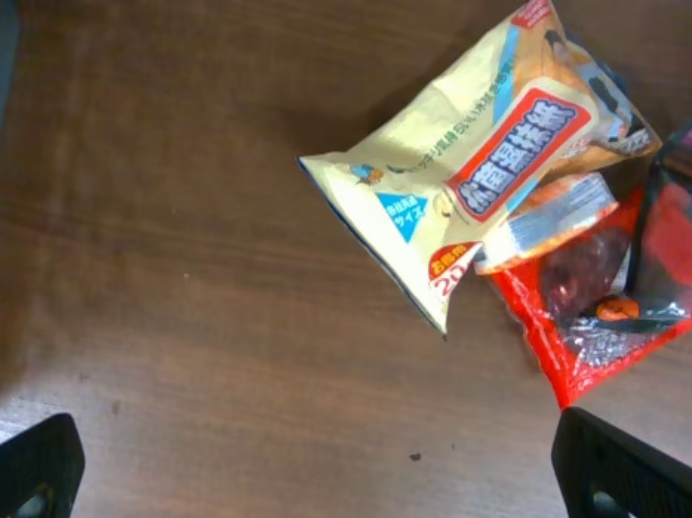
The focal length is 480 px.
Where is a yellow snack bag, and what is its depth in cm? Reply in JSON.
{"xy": [508, 120], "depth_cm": 28.9}
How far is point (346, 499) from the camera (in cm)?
34.3
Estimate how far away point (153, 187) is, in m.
0.334
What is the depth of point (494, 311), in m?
0.334
